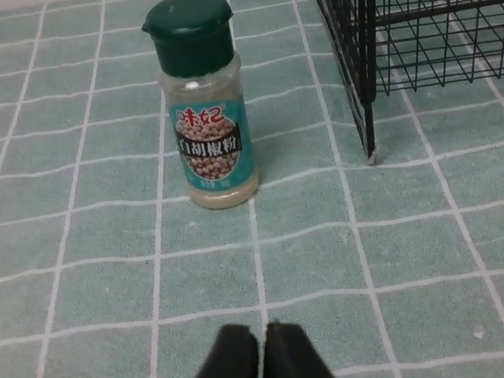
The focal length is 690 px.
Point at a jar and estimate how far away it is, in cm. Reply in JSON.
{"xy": [185, 25], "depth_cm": 28.1}
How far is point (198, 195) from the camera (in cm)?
34.3
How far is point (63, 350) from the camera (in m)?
0.293
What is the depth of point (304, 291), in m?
0.301
